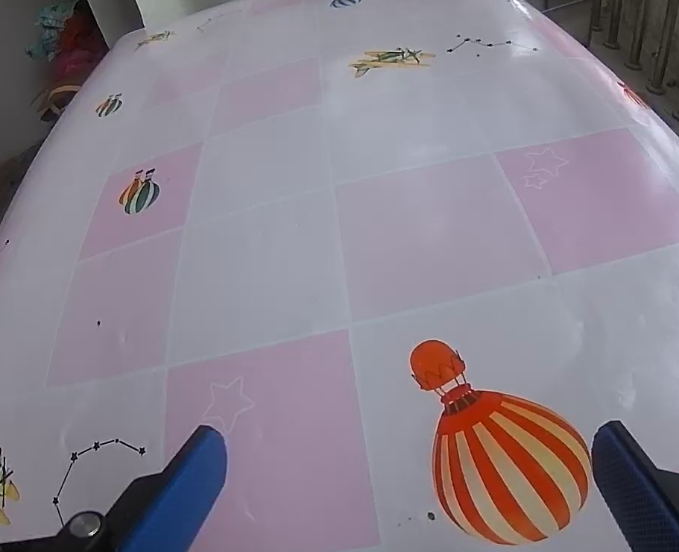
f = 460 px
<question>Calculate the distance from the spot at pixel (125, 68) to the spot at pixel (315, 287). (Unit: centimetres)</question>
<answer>Close to 53.4 centimetres.</answer>
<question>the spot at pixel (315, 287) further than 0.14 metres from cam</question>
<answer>Yep.</answer>
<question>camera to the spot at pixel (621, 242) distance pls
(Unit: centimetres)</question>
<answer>Roughly 21.8 centimetres from the viewpoint.</answer>
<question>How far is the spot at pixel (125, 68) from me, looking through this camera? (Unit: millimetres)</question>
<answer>About 566 millimetres from the camera.</answer>
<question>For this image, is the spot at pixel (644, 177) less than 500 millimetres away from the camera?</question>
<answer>Yep.</answer>
